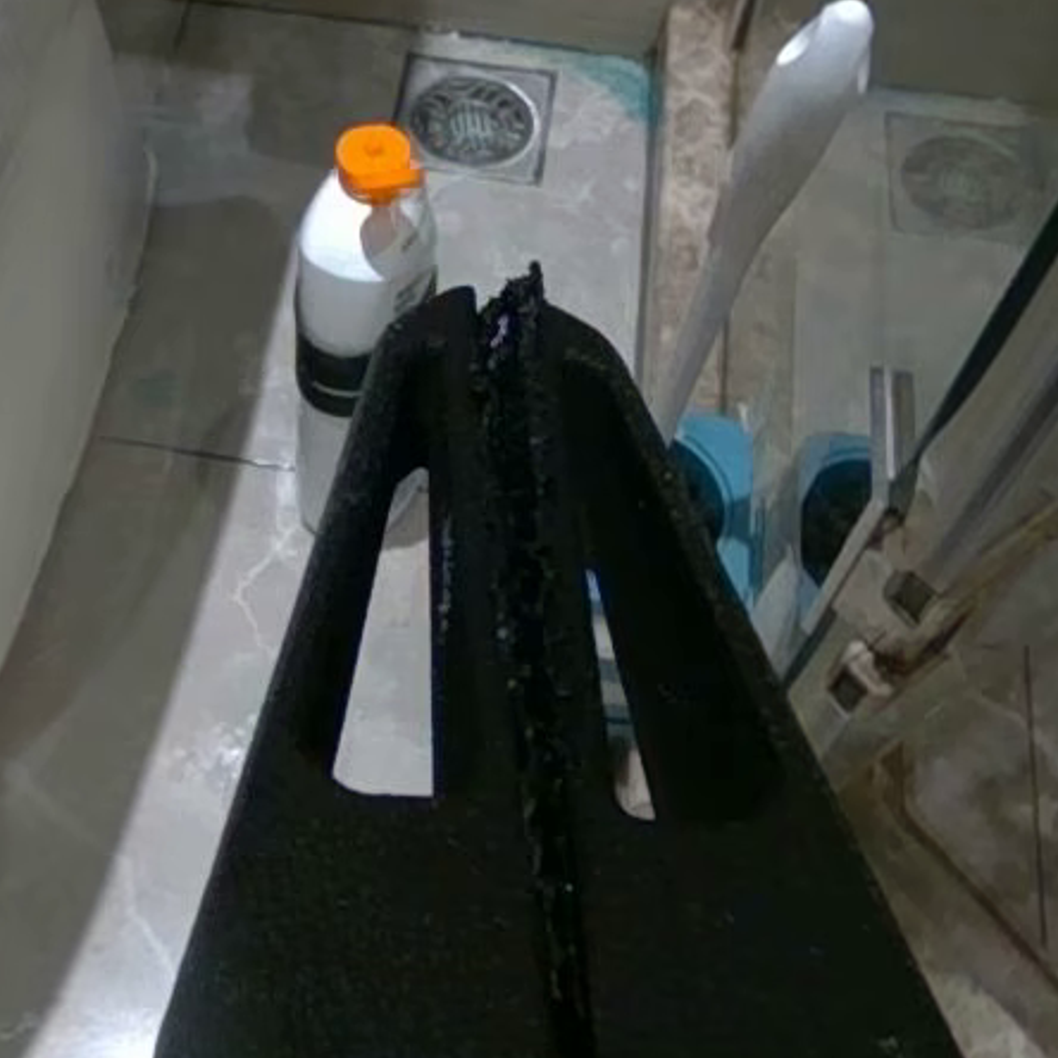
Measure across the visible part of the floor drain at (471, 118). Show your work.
Real span ≈ 8.9 cm
Edge pixels: (402, 108), (539, 128)
Apparent span = √((539 - 402)² + (128 - 108)²) = 138 px
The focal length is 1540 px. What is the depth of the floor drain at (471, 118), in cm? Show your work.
Depth = focal length × real span / apparent span = 1540 × 8.9 / 138 = 99.3 cm
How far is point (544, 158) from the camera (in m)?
0.975
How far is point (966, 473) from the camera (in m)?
0.401
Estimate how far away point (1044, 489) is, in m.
0.390
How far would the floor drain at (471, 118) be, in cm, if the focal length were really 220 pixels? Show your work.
Depth = focal length × real span / apparent span = 220 × 8.9 / 138 = 14.2 cm
